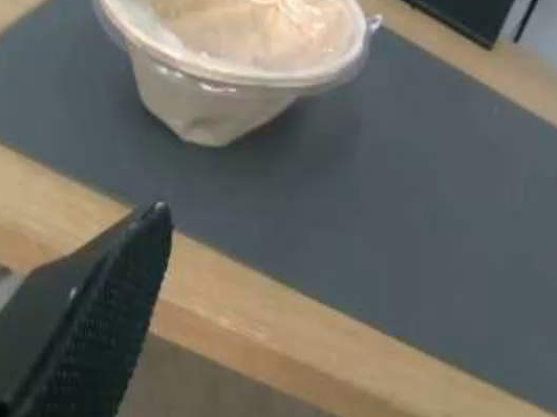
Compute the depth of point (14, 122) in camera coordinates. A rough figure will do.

Around 11 in.

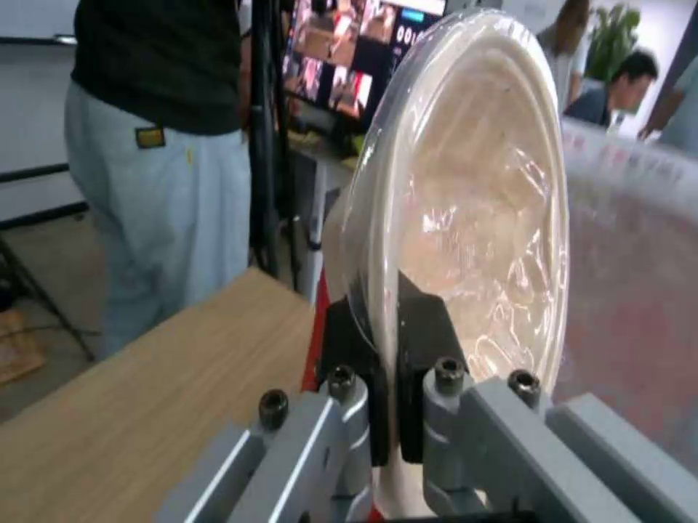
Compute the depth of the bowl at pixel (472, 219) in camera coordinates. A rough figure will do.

Around 7 in.

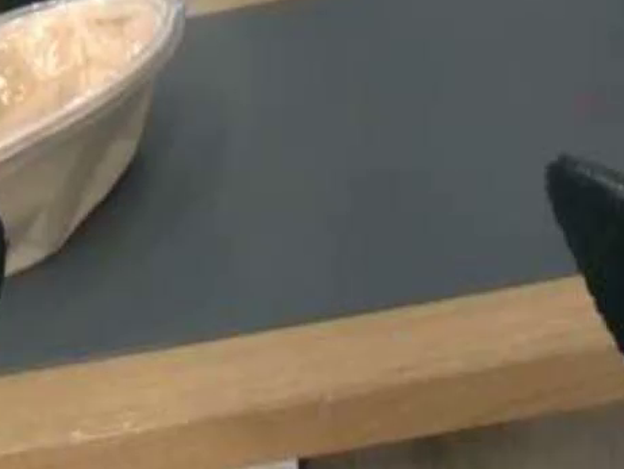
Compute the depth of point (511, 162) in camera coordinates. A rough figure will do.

Around 13 in.

